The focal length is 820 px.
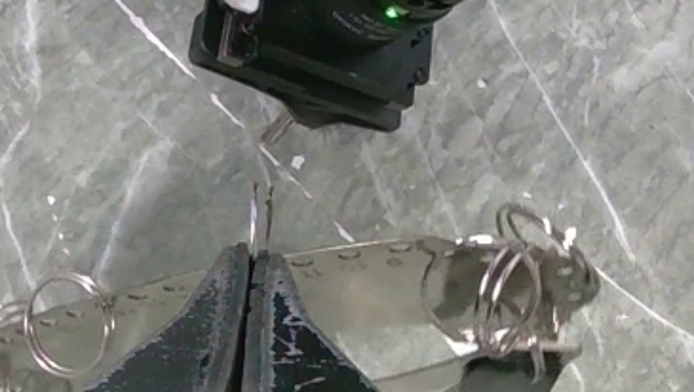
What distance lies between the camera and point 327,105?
363 mm

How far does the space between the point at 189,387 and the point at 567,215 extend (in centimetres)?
36.2

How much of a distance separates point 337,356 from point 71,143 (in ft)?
1.19

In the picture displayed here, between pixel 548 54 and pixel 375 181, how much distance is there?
0.417 ft

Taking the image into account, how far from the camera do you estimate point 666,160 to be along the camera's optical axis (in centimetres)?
44.0

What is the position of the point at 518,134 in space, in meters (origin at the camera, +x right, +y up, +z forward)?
(0.090, 0.033, 0.442)

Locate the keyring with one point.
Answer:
[261, 206]

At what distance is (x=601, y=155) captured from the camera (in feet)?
1.44

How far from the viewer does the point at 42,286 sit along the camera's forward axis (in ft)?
1.26

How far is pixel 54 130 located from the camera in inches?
16.86

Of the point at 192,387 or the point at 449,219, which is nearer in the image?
the point at 192,387

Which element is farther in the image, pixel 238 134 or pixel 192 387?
pixel 238 134

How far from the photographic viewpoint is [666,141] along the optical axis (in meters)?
0.45

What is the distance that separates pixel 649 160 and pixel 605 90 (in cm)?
4.6

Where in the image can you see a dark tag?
(508, 383)

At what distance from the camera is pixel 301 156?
1.411ft

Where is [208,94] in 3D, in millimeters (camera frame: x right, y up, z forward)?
(-76, 55, 442)

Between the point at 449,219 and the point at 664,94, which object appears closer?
the point at 449,219

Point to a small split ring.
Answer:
(67,320)

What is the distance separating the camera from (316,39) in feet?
1.03
